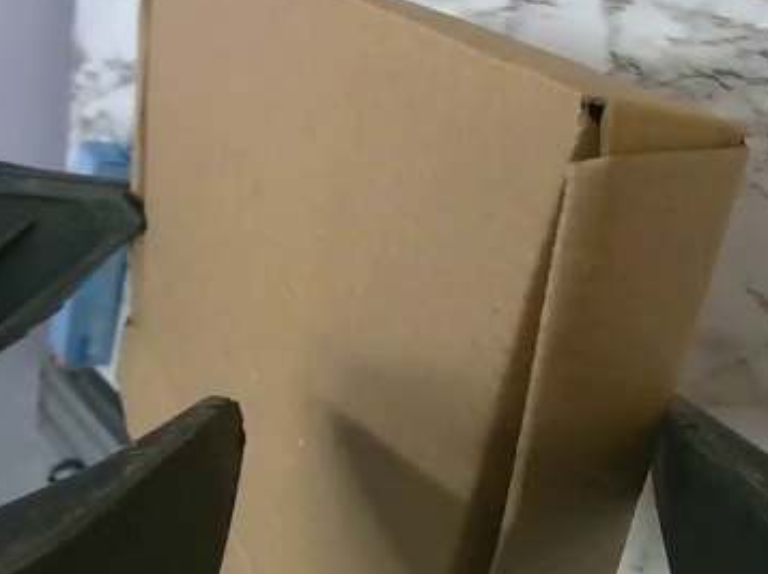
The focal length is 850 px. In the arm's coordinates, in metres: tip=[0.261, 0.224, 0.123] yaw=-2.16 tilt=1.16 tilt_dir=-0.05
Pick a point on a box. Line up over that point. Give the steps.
Box: pixel (431, 244)
Spot straight below the gripper: (442, 414)
Error right in the image: about 0.015 m
Error up in the image: about 0.028 m
Image right, in the arm's axes = (cos(yaw), sin(yaw)) = (cos(-2.16), sin(-2.16)) = (-0.556, -0.831)
Image up, in the arm's axes = (-sin(yaw), cos(yaw)) = (0.831, -0.556)
Move = error right * image right + error up * image up = 0.015 * (-0.556, -0.831) + 0.028 * (0.831, -0.556) = (0.015, -0.028) m
New position = tip + move = (0.261, 0.224) + (0.015, -0.028) = (0.276, 0.196) m
Distance to move = sqrt(0.015^2 + (-0.028)^2) = 0.032 m
Already lined up (within 0.02 m)? 0.032 >= 0.02, so no
